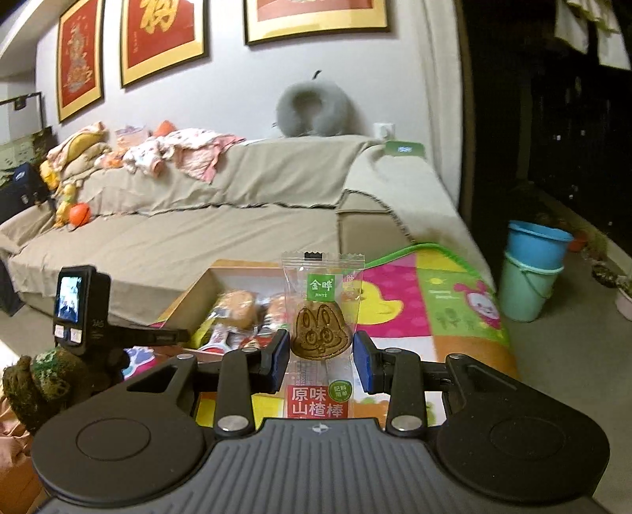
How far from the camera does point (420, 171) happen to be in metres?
0.779

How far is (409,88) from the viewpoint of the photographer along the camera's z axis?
106.9 centimetres

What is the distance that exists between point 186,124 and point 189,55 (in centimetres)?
39.4

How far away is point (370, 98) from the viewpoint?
1.132 m

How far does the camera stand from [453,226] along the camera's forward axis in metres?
0.510

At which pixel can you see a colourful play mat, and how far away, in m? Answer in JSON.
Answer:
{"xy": [426, 300], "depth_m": 0.474}

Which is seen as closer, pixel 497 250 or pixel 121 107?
pixel 497 250

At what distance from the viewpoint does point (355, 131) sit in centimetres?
122.0

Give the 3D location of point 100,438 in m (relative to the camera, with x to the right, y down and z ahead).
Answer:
(-0.045, 0.035, 0.040)

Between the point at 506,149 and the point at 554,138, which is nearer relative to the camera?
the point at 506,149

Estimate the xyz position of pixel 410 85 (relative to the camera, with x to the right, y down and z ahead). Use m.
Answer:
(0.393, -0.791, 1.063)

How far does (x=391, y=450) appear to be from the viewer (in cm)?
4.8

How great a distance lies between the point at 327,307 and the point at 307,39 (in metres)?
1.389

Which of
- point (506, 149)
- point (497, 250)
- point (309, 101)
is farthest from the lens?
point (309, 101)

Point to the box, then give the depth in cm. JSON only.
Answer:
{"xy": [205, 285], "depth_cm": 46.4}

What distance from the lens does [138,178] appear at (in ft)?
4.250

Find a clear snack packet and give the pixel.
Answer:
(322, 332)

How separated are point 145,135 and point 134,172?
0.274 meters

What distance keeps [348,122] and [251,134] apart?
475 millimetres

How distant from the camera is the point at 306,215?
1052 millimetres
